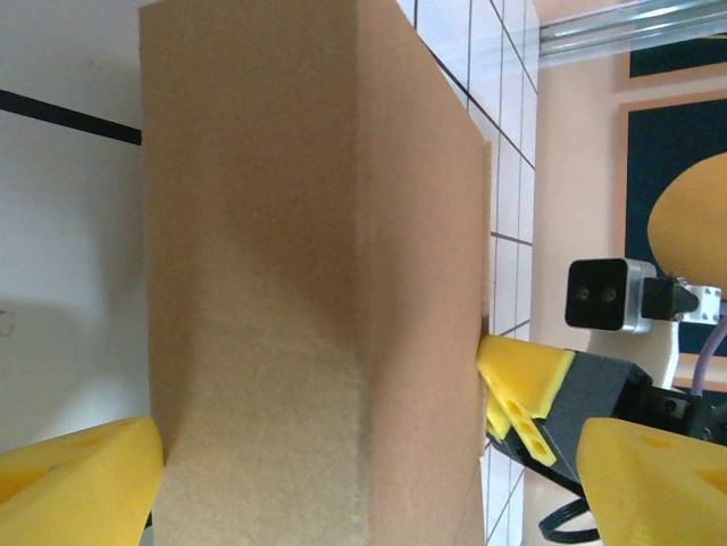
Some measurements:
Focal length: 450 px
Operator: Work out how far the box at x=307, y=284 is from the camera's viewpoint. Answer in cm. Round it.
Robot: 8 centimetres
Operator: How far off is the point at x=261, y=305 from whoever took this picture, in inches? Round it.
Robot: 3 inches
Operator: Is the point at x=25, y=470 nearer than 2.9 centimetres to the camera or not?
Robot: No
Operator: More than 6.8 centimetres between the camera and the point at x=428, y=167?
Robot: Yes
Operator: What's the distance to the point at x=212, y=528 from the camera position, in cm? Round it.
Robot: 9 centimetres
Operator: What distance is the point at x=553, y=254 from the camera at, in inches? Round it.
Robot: 24 inches
